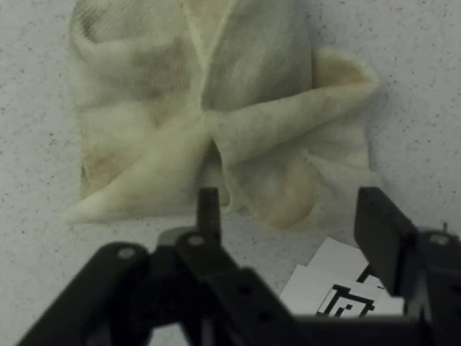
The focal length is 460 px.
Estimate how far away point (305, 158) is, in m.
0.24
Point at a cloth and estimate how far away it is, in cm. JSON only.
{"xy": [217, 106], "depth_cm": 20.4}
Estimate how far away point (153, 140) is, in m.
0.27
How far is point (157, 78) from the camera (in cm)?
25.3
